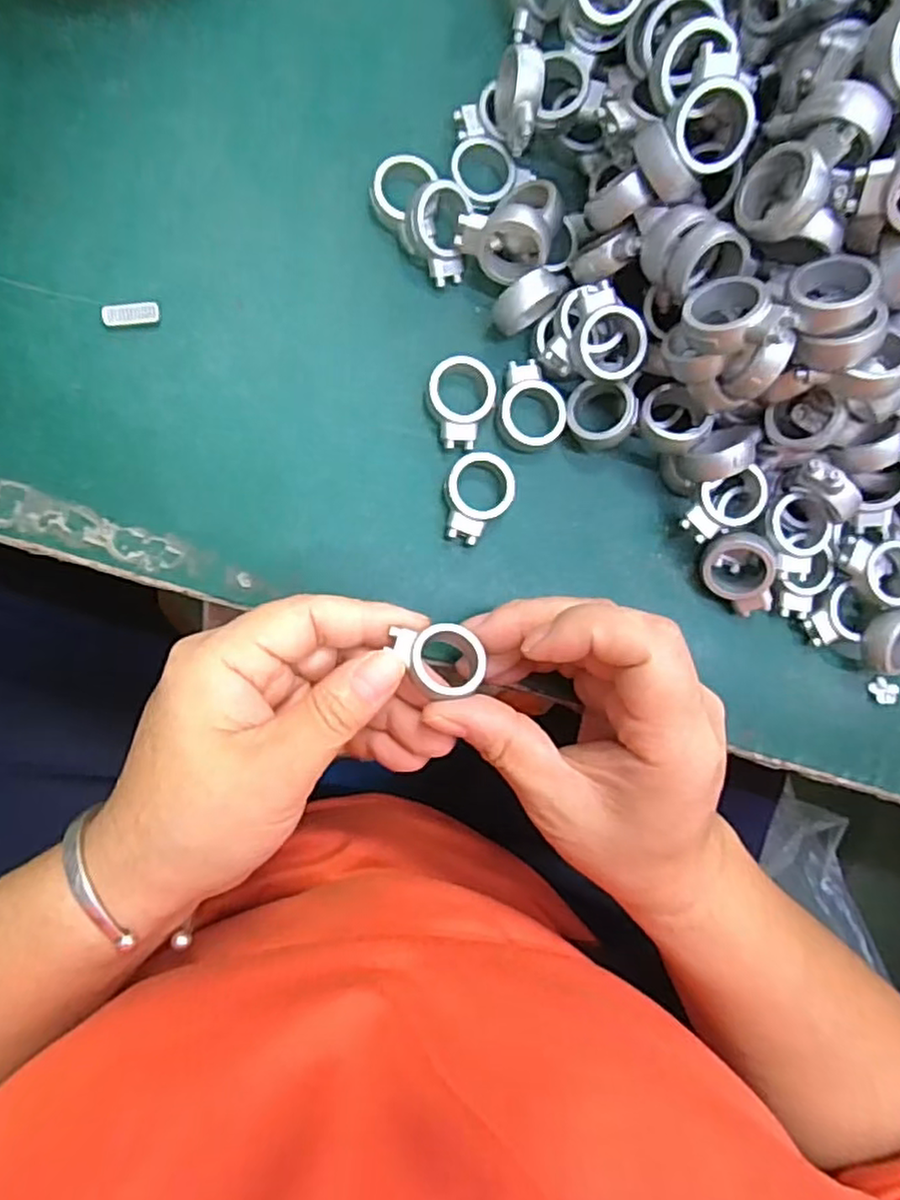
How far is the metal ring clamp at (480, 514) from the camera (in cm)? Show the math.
Edge pixels: (473, 451), (473, 546)
Physical size ~ 3.6 cm
Size in pixels = 546 - 451 = 95 px
Focal length ~ 670 px
Distance = focal length * physical size / size in pixels = 670 * 3.6 / 95 = 25.4 cm
